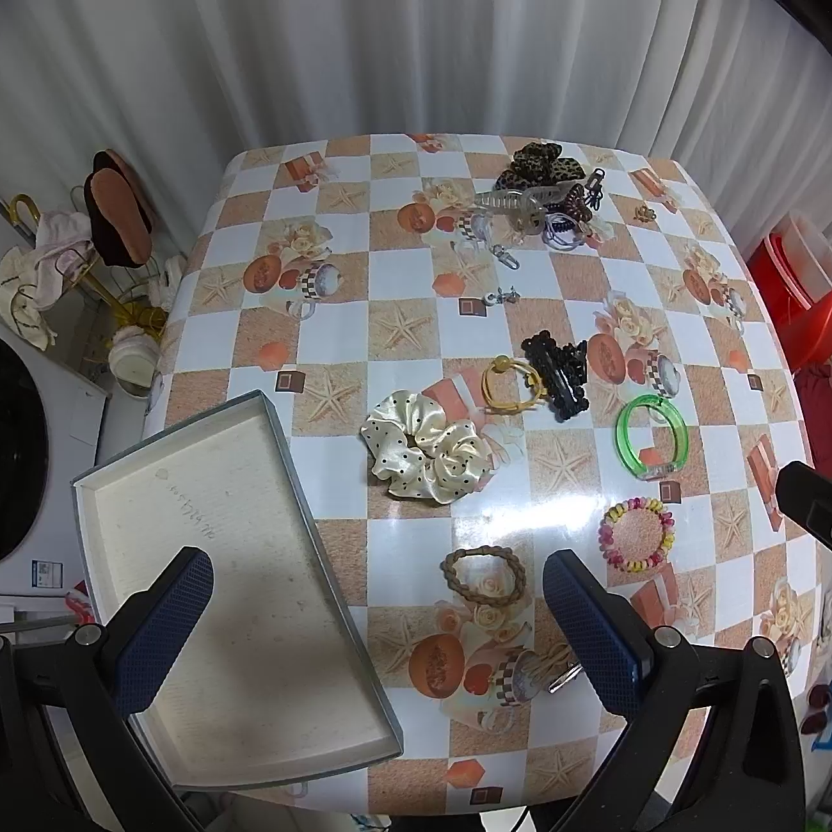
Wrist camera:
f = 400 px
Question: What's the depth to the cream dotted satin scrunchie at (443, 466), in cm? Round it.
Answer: About 27 centimetres

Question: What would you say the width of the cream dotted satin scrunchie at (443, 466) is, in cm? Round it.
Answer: About 7 centimetres

